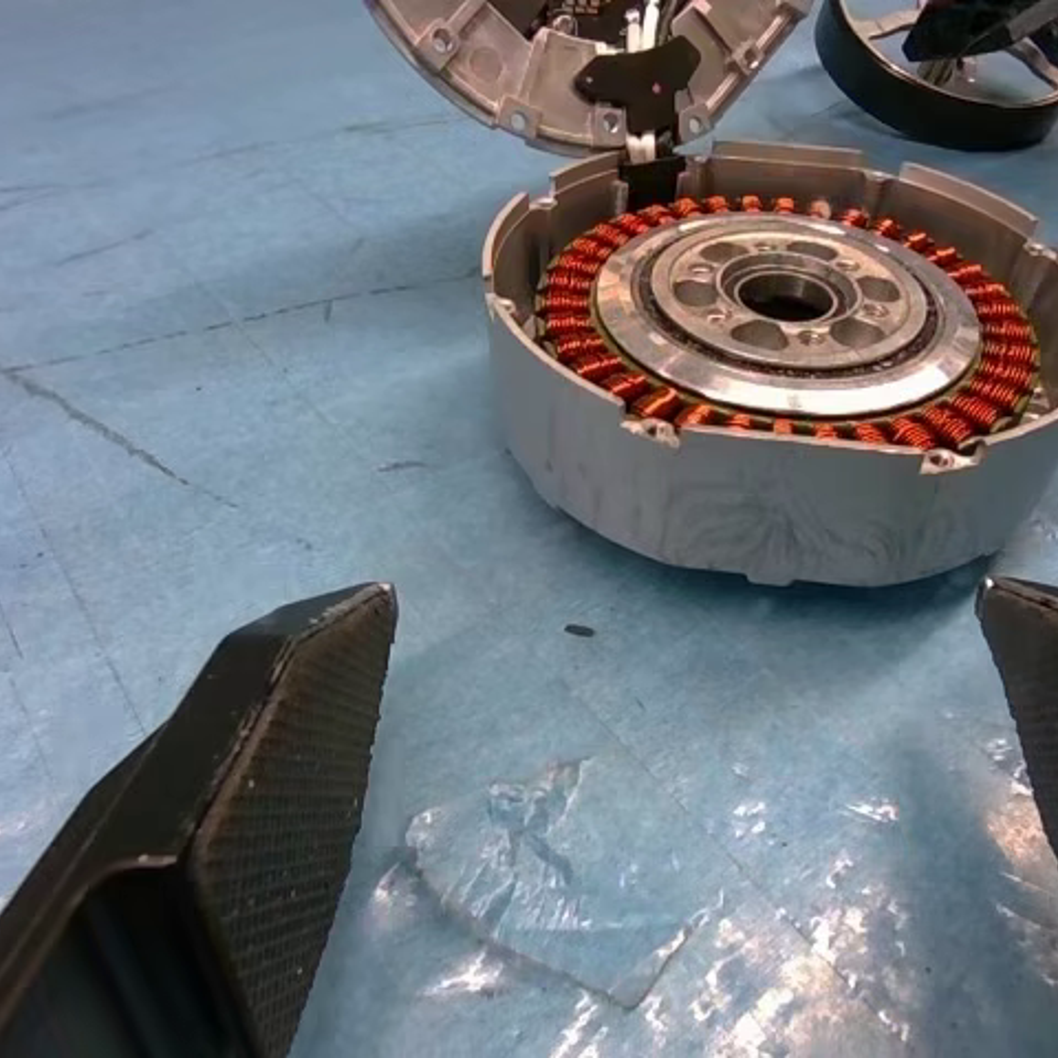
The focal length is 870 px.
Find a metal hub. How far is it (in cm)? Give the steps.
Pixel: (761, 314)
Endpoints: (597, 309), (976, 321)
Size in the image = √((976 − 597)² + (321 − 309)²) = 379 px
Physical size ≈ 6.0 cm
Depth = focal length × physical size ÷ size in the image = 870 × 6.0 ÷ 379 = 13.8 cm
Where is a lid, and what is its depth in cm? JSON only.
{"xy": [569, 76], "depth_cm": 15.5}
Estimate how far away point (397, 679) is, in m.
0.116
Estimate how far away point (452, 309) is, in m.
0.181
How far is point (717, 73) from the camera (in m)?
0.164
